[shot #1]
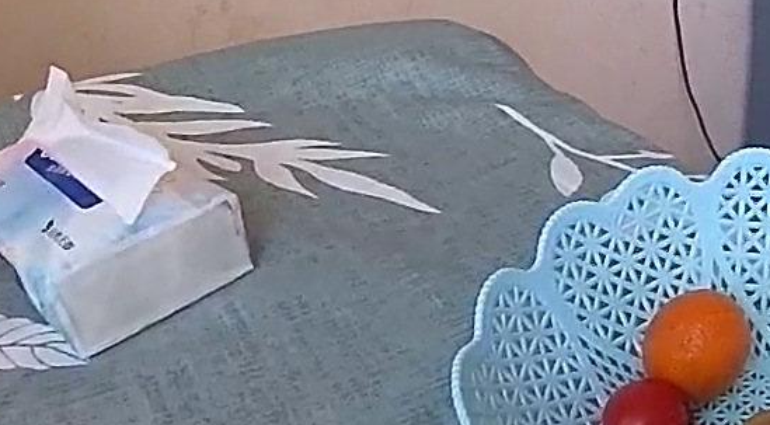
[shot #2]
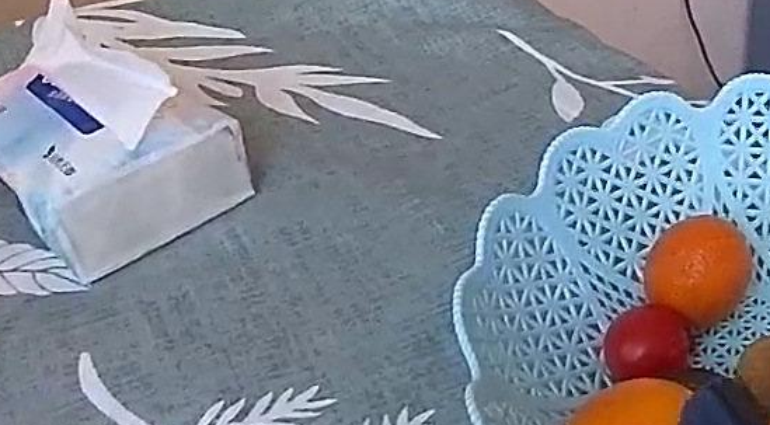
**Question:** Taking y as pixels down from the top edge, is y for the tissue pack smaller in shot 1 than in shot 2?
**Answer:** no

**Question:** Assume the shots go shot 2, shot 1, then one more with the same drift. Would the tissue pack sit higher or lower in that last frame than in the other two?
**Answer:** lower

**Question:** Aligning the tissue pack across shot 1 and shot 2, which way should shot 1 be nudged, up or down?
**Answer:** up

